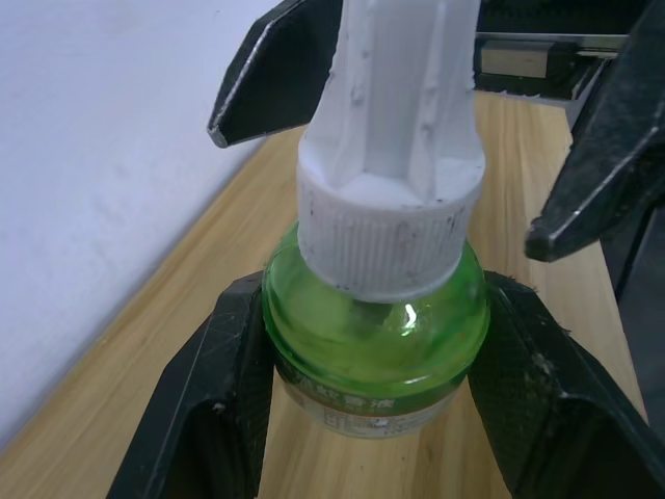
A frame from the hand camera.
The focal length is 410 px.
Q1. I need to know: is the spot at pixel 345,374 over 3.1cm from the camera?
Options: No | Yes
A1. Yes

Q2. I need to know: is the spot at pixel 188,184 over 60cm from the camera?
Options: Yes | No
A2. No

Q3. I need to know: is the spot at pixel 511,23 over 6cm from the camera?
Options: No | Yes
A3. Yes

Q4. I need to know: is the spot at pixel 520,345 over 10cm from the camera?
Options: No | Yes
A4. No

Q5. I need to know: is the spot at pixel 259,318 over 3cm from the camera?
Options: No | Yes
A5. Yes

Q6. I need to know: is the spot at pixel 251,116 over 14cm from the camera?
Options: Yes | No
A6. No

